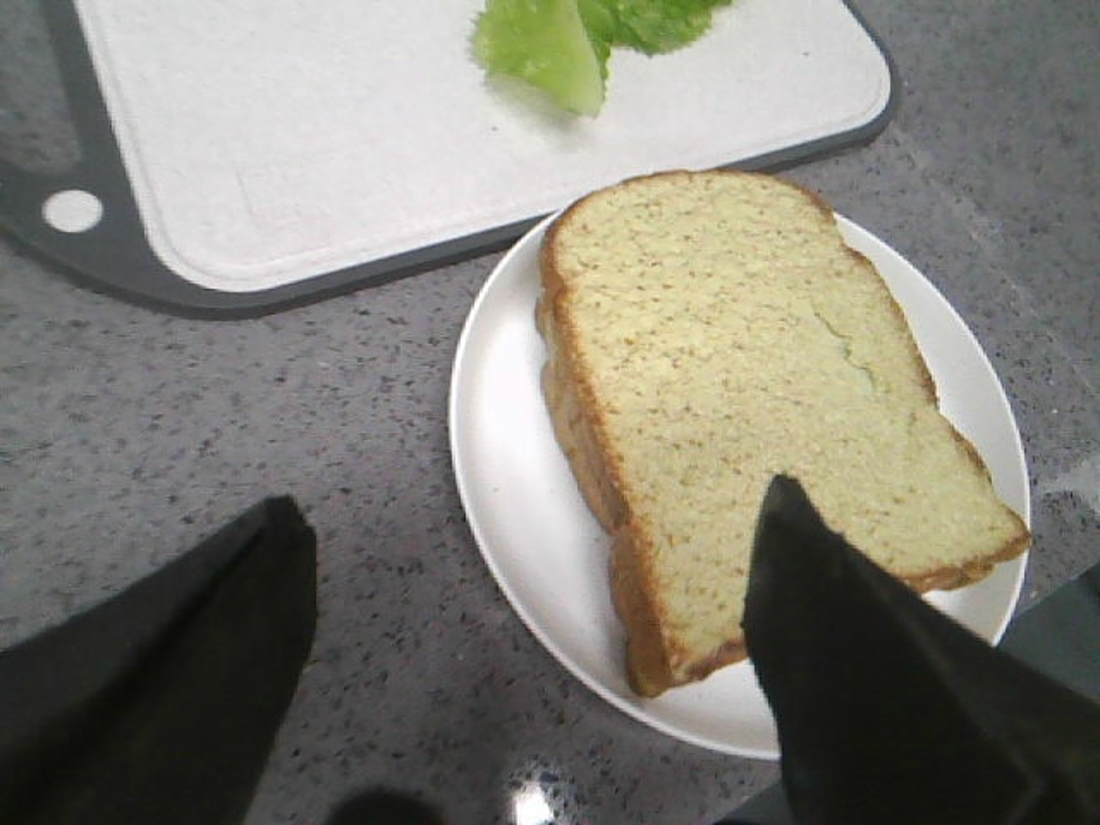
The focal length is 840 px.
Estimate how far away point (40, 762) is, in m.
0.062
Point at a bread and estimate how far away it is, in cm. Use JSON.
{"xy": [731, 351], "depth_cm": 23.8}
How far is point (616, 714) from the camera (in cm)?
23.3
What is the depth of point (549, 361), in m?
0.258
